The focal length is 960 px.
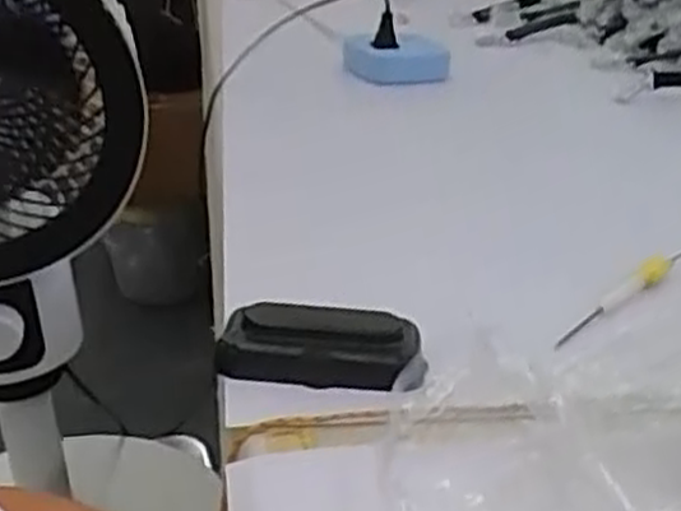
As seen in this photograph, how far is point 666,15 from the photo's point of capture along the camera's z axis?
108.7cm

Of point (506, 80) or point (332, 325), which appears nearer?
point (332, 325)

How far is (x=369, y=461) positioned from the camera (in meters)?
0.44

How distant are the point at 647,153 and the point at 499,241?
0.20m

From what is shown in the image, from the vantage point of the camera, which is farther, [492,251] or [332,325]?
[492,251]

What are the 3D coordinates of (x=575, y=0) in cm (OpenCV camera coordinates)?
(29.2, -31.6, 119.2)

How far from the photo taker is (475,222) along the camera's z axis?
1111 millimetres

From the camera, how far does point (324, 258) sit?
115.2 centimetres

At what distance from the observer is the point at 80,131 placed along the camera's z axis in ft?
1.90

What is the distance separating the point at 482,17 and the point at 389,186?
0.893 ft

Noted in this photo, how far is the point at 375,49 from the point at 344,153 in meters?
0.14

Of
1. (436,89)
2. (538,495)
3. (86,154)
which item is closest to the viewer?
(538,495)

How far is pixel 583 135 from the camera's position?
3.347 ft

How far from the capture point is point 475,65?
3.570ft

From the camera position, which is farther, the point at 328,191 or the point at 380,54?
the point at 328,191

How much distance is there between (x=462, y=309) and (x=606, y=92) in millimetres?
307

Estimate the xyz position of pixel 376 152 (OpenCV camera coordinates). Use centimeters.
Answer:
(4.2, -11.6, 109.0)

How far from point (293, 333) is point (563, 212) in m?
0.64

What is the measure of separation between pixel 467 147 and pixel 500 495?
70.0 cm

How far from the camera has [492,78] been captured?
3.561 ft

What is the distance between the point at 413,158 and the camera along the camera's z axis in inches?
42.91

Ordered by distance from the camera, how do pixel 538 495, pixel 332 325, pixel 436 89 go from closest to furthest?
1. pixel 538 495
2. pixel 332 325
3. pixel 436 89

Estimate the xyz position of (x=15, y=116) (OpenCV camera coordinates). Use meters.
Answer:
(-0.180, -0.077, 0.556)
